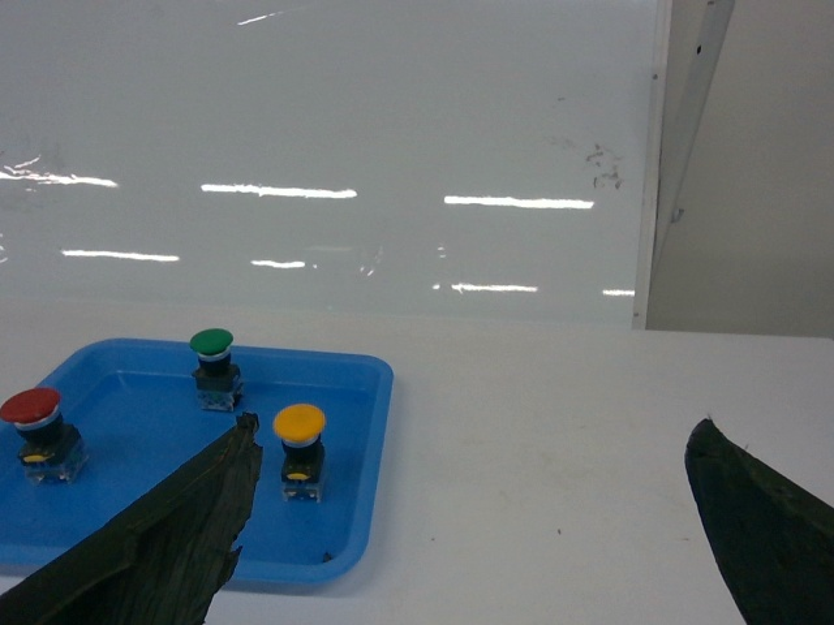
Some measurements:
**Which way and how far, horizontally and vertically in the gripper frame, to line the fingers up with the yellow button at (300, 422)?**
Left: 4.1 in, down: 7.4 in.

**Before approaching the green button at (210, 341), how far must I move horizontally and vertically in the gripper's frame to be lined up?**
Left: 8.2 in, down: 7.1 in.

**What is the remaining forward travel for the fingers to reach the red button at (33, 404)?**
9.1 in.

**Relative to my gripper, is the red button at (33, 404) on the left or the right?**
Left.

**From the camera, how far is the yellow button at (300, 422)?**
15.4 in.

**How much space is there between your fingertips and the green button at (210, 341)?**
16.8 in.

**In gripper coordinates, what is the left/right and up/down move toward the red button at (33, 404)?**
Left: 12.1 in, down: 7.0 in.

